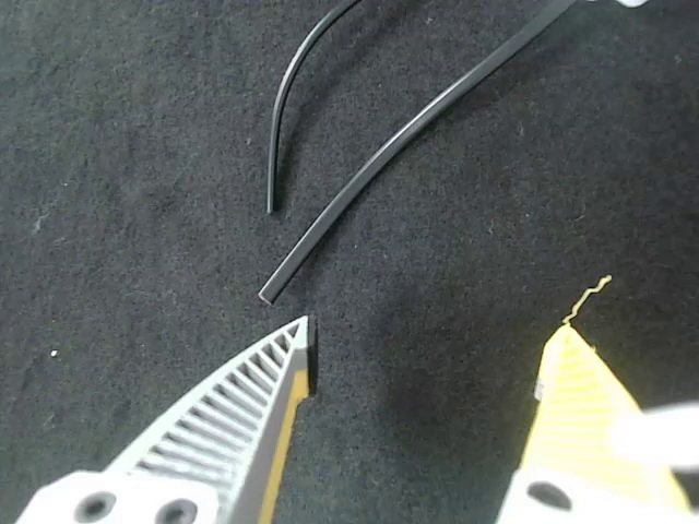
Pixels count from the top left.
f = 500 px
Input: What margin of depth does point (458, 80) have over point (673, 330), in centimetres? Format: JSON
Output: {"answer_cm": 2.8}
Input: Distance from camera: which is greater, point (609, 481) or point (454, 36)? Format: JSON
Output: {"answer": "point (454, 36)"}
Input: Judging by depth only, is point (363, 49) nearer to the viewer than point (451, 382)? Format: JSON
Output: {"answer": false}
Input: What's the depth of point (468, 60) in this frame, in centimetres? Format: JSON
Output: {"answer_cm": 16.1}
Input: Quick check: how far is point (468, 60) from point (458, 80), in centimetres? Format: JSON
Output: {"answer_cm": 0.8}
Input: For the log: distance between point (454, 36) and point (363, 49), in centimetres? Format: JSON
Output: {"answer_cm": 3.1}
